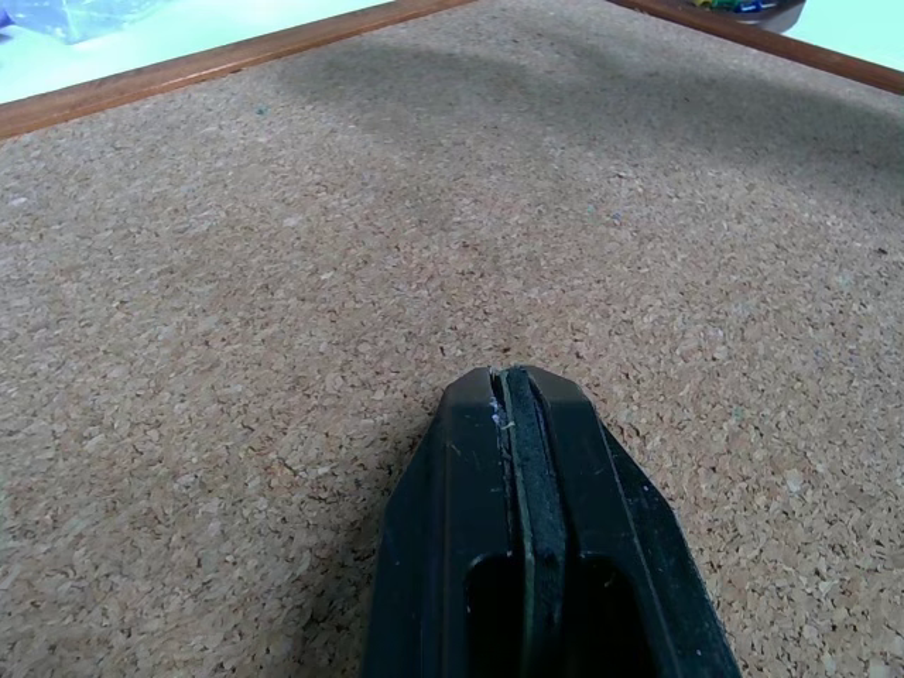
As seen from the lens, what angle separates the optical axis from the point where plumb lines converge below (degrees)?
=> 42
